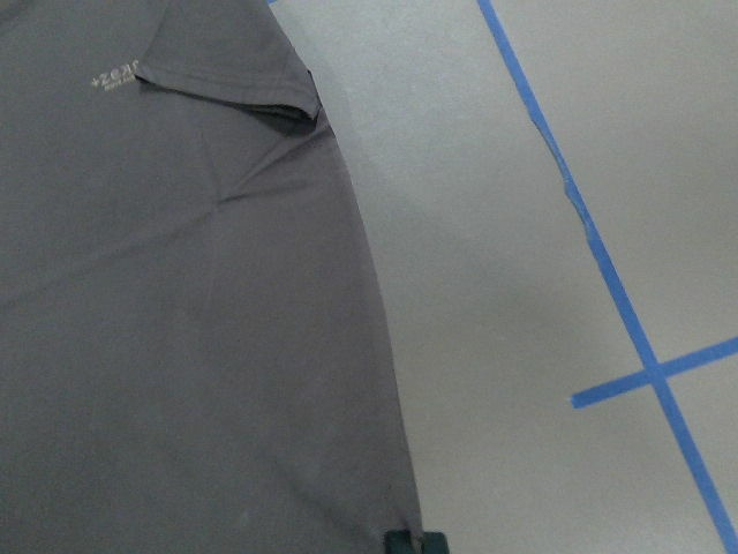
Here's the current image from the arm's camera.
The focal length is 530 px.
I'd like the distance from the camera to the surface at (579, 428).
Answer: Estimated at 13.6 in.
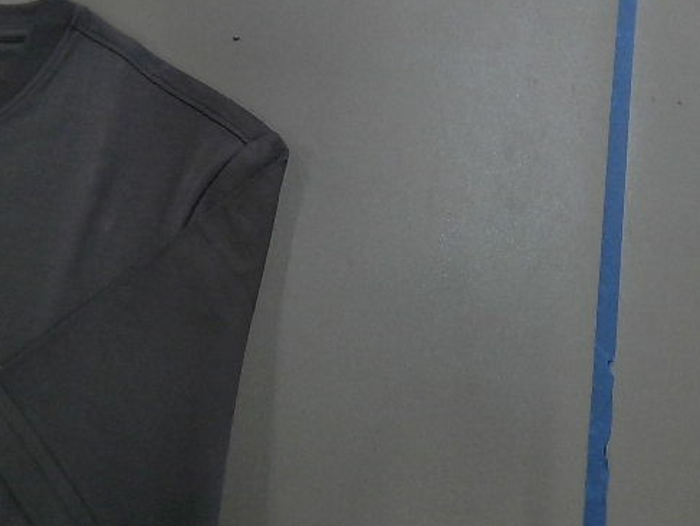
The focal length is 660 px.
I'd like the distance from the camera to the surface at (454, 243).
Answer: Estimated at 13.3 in.
